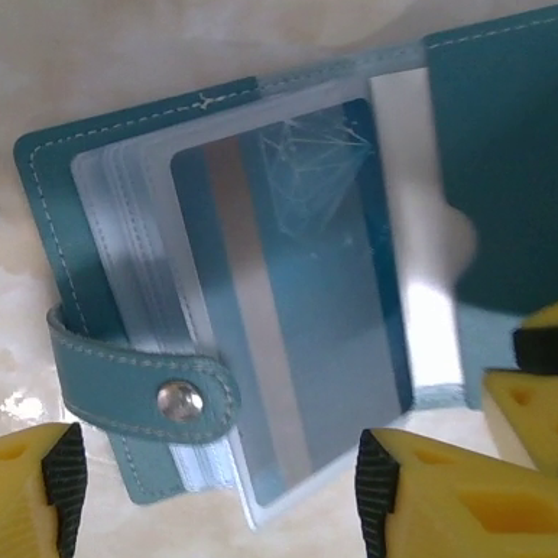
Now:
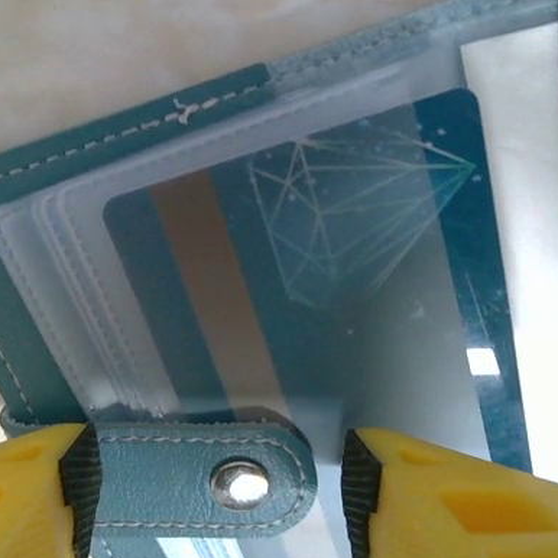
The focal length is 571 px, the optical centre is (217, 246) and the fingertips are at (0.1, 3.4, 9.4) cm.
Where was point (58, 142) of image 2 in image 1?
[121, 115]
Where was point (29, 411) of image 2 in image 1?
[81, 318]
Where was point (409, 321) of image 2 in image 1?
[343, 247]
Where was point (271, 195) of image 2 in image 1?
[271, 156]
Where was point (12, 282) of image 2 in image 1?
[83, 210]
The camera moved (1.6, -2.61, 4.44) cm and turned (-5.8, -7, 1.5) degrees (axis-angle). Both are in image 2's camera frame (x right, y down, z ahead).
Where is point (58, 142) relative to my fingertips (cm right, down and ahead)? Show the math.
Same point in image 1: (121, 115)
Lens distortion: small
Without the rotation = (121, 115) rotated by (5.8, 7, -1.5) degrees = (186, 56)
Shift in x = 186 - 58 = 128 px
Pixels from centre = 186 - 217 = -31 px
Depth = (focal length * move right - pixels from centre * move ahead) / shift = (571 * 1.6 - (-31) * 4.44) / 128 = (913.6 - (-137.64)) / 128 = 1051.24 / 128 = 8.2 cm
Right of the camera = (x - centre x) * depth / focal length = (58 - 217) * 8.2 / 571 = -2.3 cm
Down from the camera = (y - centre y) * depth / focal length = (142 - 246) * 8.2 / 571 = -1.5 cm
From the fingertips = (right, down, depth) - fingertips = (-2.3, -1.5, 8.2) - (0.1, 3.4, 9.4) = (-2.4, -4.9, -1.2) cm
Would closing now pinch that exact spot? no
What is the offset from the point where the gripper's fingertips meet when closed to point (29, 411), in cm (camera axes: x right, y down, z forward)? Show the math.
Same point in image 1: (81, 318)
Lens distortion: small
Without the rotation = (81, 318) rotated by (5.8, 7, -1.5) degrees = (155, 261)
Shift in y = 261 - 411 = -150 px
Pixels from centre = 261 - 246 = 15 px
Depth = (focal length * move down - pixels from centre * move ahead) / shift = (571 * (-2.61) - 15 * 4.44) / (-150) = (-1490.31 - 66.6) / (-150) = -1556.91 / (-150) = 10.4 cm
Right of the camera = (x - centre x) * depth / focal length = (29 - 217) * 10.4 / 571 = -3.4 cm
Down from the camera = (y - centre y) * depth / focal length = (411 - 246) * 10.4 / 571 = 3.0 cm
From the fingertips = (right, down, depth) - fingertips = (-3.4, 3.0, 10.4) - (0.1, 3.4, 9.4) = (-3.5, -0.4, 1.0) cm
Would closing now pinch that exact spot? maybe
